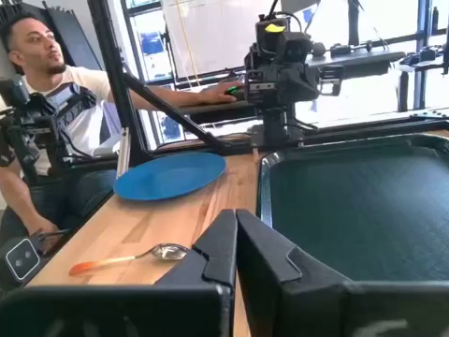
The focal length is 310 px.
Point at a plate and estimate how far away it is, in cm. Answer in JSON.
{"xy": [175, 174], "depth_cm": 69.5}
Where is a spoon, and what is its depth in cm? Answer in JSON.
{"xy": [168, 252], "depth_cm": 41.2}
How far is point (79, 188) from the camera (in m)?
0.859
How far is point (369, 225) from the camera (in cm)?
39.6
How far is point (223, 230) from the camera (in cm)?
8.5
